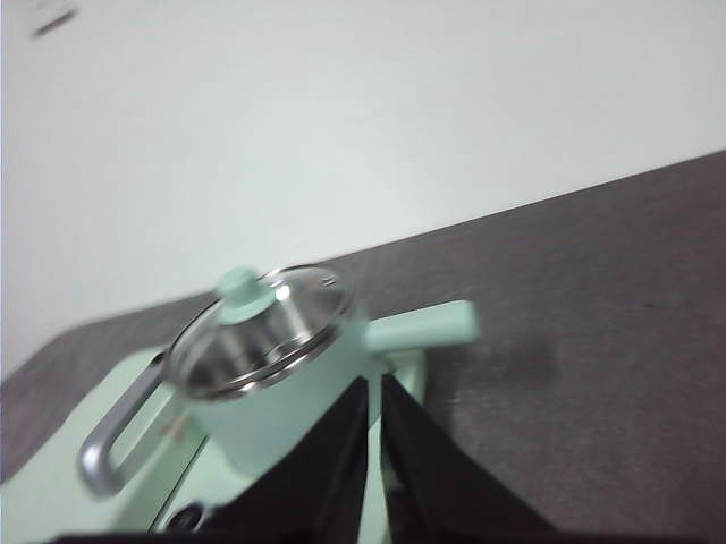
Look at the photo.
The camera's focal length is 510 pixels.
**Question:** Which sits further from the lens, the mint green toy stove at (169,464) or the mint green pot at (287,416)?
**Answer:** The mint green toy stove

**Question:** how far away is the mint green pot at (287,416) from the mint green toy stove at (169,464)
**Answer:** About 126 mm

